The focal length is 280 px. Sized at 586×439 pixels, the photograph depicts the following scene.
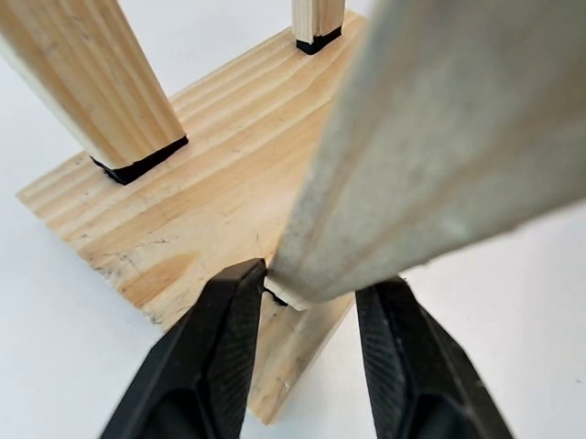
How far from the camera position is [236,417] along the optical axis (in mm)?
67

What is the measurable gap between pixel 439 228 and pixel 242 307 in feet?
0.163

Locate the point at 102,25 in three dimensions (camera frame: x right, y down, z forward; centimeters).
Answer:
(-6.9, -7.4, 9.5)

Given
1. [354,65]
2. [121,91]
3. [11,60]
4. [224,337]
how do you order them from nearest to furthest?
[354,65]
[224,337]
[11,60]
[121,91]

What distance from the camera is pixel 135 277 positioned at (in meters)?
0.115

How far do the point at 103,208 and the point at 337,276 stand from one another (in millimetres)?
118

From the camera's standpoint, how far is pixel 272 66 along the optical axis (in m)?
0.187

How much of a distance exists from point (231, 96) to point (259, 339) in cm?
14.5

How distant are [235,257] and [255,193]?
0.036 m

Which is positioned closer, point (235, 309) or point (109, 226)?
point (235, 309)

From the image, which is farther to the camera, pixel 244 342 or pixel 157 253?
pixel 157 253

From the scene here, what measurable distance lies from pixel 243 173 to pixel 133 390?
110 mm

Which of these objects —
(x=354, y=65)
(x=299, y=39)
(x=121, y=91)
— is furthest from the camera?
(x=299, y=39)

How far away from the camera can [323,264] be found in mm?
70

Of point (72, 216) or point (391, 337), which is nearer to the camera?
point (391, 337)

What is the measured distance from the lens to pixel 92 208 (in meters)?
0.128

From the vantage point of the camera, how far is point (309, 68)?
0.190 m

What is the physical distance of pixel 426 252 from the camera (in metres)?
0.051

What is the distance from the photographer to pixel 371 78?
0.125ft

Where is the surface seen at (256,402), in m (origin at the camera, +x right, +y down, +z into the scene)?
(-0.016, 0.058, 0.099)

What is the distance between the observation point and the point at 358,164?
1.84 inches

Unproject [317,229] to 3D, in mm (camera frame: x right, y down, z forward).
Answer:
(4, -3, 63)

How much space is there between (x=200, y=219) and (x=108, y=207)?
4.3 cm
